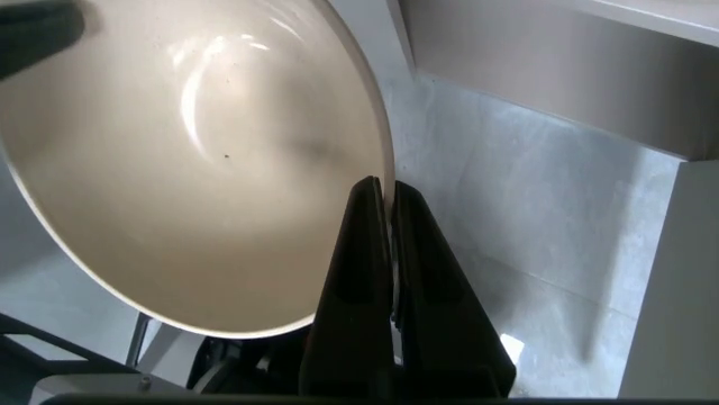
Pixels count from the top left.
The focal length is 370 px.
which farther the spot at (563, 102) or the spot at (654, 209):
The spot at (654, 209).
straight-line distance the spot at (216, 125) to the spot at (170, 145):
2.6 cm.
the spot at (145, 117) depth from viewpoint:
17.8 cm.
lens-to-spot at (537, 271) distance:
63.7 cm.
the spot at (93, 80) depth estimate:
16.0 cm.
range to the spot at (216, 125):
18.8 cm.
